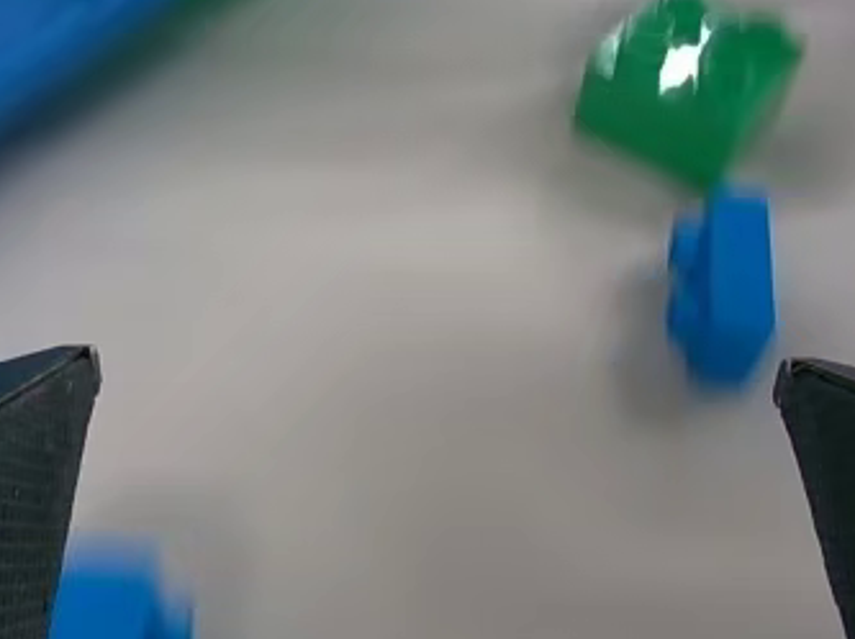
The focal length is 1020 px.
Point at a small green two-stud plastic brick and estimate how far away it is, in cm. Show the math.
Position in the image: (686, 78)
Edge pixels: (605, 38), (766, 119)
Apparent size = √((766 - 605)² + (119 - 38)²) = 180 px
True size ≈ 3.4 cm
Distance = focal length × true size / apparent size = 1020 × 3.4 / 180 = 19.3 cm
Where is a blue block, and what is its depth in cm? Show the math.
Position in the image: (720, 306)
Edge pixels: (671, 288), (771, 288)
Apparent size = 771 - 671 = 100 px
True size ≈ 1.6 cm
Distance = focal length × true size / apparent size = 1020 × 1.6 / 100 = 16.3 cm
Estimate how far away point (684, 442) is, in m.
0.158
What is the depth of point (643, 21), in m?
0.200
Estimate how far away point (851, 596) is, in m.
0.088
